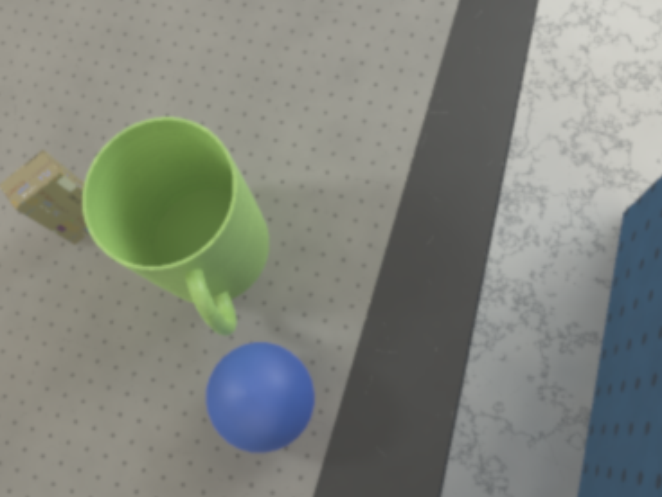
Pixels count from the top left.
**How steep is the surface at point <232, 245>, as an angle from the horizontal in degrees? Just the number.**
90

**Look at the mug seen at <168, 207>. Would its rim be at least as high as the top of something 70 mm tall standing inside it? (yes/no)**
Yes

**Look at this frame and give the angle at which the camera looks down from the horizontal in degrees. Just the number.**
74

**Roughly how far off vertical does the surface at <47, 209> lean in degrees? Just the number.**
0

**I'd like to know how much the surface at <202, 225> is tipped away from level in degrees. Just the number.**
0

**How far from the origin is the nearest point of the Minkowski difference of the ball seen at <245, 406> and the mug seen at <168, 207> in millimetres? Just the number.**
9

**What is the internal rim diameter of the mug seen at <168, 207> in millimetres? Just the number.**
85

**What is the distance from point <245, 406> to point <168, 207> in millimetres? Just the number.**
169

